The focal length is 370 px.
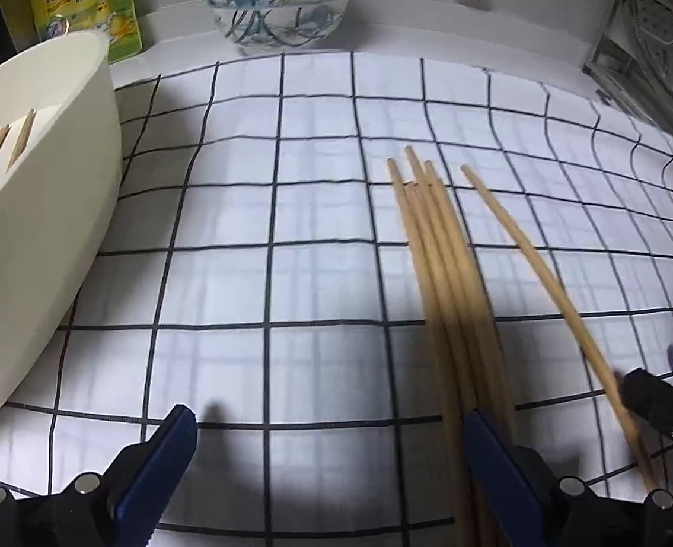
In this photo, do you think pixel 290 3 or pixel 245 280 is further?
pixel 290 3

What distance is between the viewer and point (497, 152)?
20.7 centimetres

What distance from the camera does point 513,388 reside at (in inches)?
5.02

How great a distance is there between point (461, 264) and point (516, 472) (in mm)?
99

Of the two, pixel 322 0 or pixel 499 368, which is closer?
pixel 499 368

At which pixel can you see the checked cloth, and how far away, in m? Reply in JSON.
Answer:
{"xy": [271, 209], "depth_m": 0.169}

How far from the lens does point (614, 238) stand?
0.177 metres

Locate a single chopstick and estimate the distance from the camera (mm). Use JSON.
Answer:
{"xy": [538, 268], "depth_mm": 160}

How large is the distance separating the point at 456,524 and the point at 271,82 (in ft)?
0.844

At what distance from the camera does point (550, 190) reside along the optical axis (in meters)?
0.193

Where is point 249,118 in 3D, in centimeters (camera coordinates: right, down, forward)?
(-5.2, -9.6, 20.6)

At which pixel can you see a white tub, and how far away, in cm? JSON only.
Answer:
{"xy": [34, 209], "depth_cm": 8.9}

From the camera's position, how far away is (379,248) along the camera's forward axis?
16.0cm

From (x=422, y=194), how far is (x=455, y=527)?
5.90 inches

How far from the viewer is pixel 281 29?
0.223 metres

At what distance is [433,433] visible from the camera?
0.118 m

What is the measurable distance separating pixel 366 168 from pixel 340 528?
0.548ft

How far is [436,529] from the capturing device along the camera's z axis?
99mm

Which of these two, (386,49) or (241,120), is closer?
(241,120)

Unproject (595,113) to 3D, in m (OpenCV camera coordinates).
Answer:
(0.198, -0.129, 0.208)
